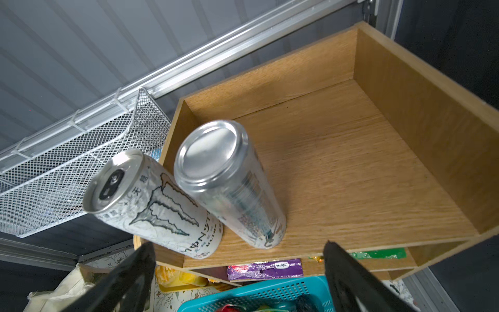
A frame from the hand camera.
**Question:** The plain-ended can at (229, 178) is the target. Which way does the tabbed can at (145, 194) have to move in the image to reach it, right or left?
**Answer:** right

**Question:** Hey, if I want the gripper to line up with the plain-ended can at (229, 178), should it head down or up in the picture?
**Answer:** up

**Question:** Would the fingertips overshoot the level of the tabbed can at (145, 194) were the gripper moved 1.9 centimeters forward along its axis?
**Answer:** No.

